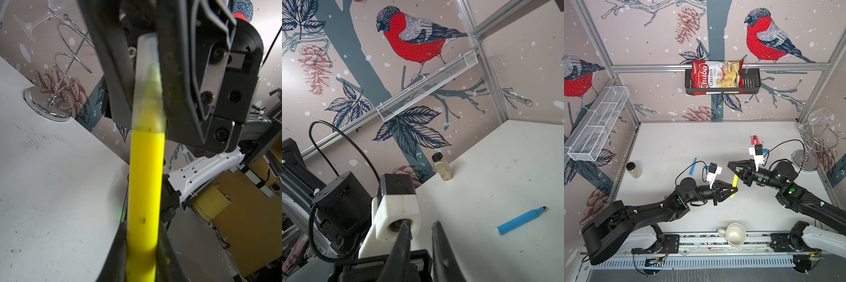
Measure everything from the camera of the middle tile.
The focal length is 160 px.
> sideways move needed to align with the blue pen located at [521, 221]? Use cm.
Estimate: 23.1 cm to the right.
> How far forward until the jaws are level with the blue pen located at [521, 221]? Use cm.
18.0 cm along the approach axis.
